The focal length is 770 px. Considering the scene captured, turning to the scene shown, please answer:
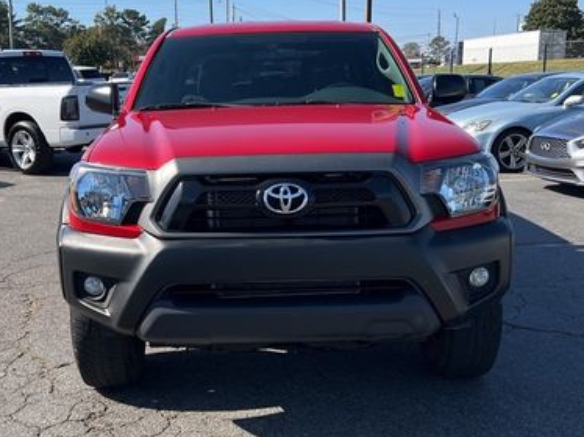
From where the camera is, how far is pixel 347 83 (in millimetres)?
4540

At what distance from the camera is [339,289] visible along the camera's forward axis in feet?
10.3

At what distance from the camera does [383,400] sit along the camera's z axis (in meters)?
3.78

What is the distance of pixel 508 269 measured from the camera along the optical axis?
3.39 meters

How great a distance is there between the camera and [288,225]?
10.3 ft

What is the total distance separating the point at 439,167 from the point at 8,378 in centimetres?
250

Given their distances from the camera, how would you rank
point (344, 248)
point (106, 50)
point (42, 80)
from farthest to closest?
1. point (106, 50)
2. point (42, 80)
3. point (344, 248)

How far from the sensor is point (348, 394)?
3.85 m

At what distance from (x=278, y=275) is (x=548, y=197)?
23.9ft

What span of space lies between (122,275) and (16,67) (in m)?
10.4

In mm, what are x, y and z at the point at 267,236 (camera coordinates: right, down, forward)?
(-96, 71, 3061)

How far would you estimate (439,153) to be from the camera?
3.32m

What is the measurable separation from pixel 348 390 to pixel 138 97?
2039mm

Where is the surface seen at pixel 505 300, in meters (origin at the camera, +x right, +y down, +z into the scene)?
(1.45, 0.56, 5.35)

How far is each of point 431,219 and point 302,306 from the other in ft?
2.10

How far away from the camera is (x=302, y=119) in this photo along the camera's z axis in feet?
12.0

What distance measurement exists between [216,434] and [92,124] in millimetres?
9025

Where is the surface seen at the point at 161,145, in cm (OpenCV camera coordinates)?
(-56, -31, 332)

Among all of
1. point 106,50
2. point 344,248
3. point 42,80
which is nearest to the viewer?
point 344,248

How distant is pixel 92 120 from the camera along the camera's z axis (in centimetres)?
1175

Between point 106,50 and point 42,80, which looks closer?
point 42,80

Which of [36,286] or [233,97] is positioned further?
[36,286]
